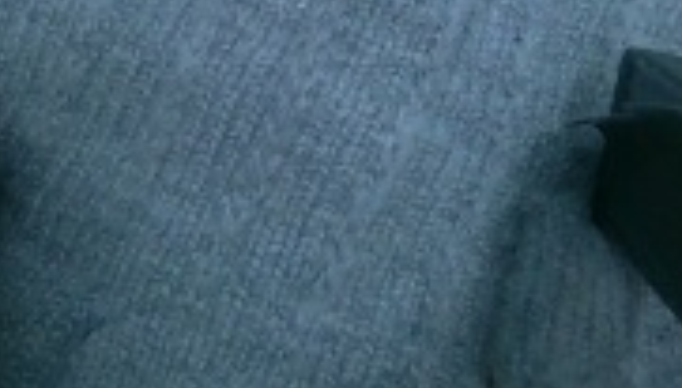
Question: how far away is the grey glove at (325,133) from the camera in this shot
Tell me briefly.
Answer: The camera is separated from the grey glove at (325,133) by 99 millimeters.

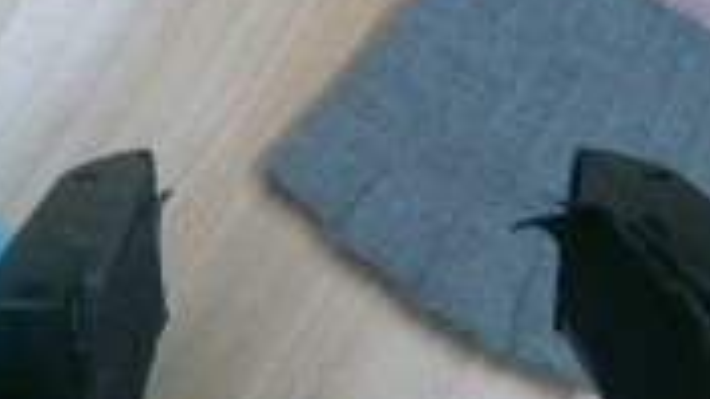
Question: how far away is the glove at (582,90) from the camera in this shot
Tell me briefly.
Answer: The camera is separated from the glove at (582,90) by 231 millimeters.

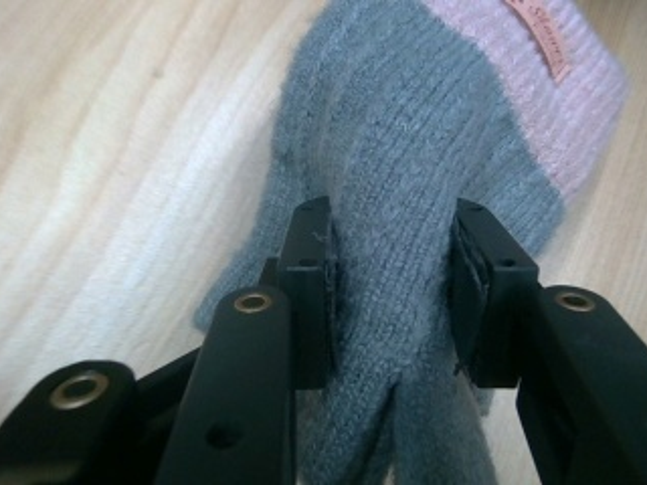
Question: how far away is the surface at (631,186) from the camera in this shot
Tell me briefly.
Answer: The camera is separated from the surface at (631,186) by 160 millimeters.

